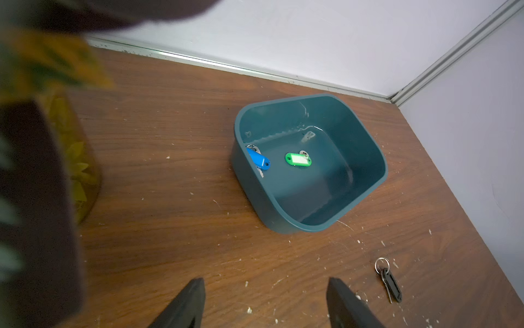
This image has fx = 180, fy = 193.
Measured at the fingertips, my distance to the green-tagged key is 23.5 cm.
